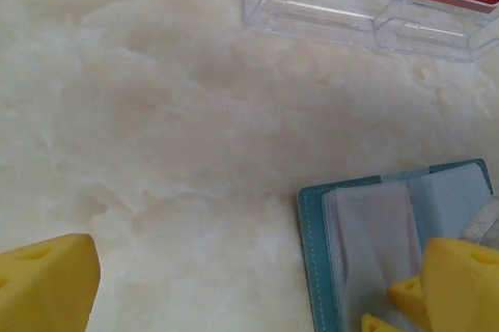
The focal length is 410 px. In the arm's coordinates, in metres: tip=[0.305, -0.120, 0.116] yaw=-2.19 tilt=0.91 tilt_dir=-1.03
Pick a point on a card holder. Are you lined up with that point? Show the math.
Card holder: pixel (317, 271)
Going straight down, the gripper lands at: (151, 256)
Error right in the picture ≈ 0.083 m
Error up in the picture ≈ -0.006 m
Picture right, in the arm's axes = (cos(yaw), sin(yaw)) = (cos(-2.19), sin(-2.19)) = (-0.580, -0.814)
Picture up, in the arm's axes = (-sin(yaw), cos(yaw)) = (0.814, -0.580)
Move = error right * picture right + error up * picture up = 0.083 * (-0.580, -0.814) + (-0.006) * (0.814, -0.580) = (-0.053, -0.064) m
Target = tip + move = (0.305, -0.120) + (-0.053, -0.064) = (0.252, -0.184) m
Distance to move = sqrt((-0.053)^2 + (-0.064)^2) = 0.083 m
Lined up (within 0.02 m)? 0.083 >= 0.02, so no
